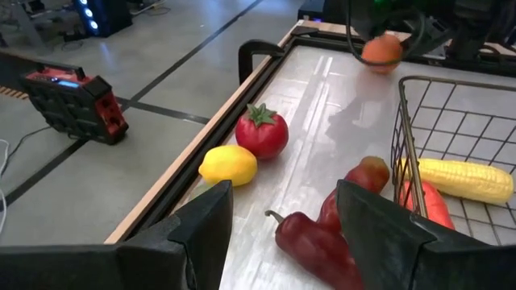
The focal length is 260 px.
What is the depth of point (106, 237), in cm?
118.4
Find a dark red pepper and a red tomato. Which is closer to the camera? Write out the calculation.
Dark red pepper: pixel (316, 246), depth ≈ 24.0 cm
Red tomato: pixel (262, 129), depth ≈ 32.6 cm
Comparison: 24.0 < 32.6
Closer to the camera: dark red pepper
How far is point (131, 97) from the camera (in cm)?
200.4
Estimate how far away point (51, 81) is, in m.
1.412
